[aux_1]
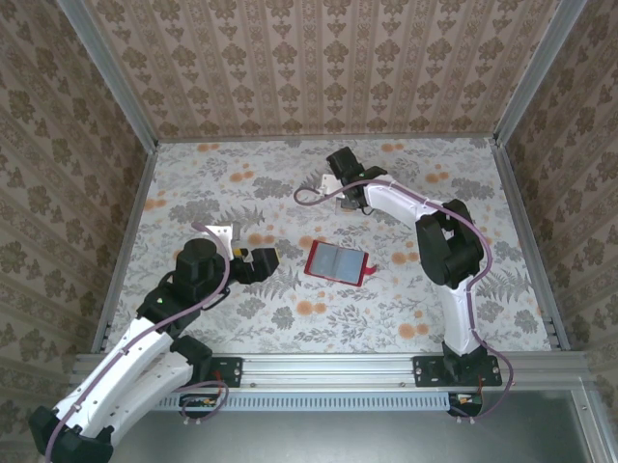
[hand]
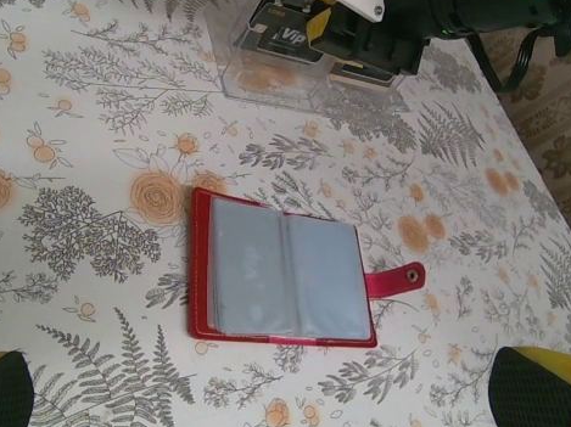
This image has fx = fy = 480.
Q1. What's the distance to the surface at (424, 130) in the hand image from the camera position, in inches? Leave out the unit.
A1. 22.5

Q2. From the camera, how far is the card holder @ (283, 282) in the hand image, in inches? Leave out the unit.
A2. 13.4

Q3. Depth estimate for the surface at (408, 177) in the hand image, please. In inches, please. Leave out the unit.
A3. 20.1

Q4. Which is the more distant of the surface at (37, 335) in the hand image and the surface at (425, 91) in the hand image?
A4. surface at (425, 91) in the hand image

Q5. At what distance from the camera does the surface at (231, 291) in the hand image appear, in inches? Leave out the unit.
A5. 12.4

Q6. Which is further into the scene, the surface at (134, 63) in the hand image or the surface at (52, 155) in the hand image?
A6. surface at (134, 63) in the hand image

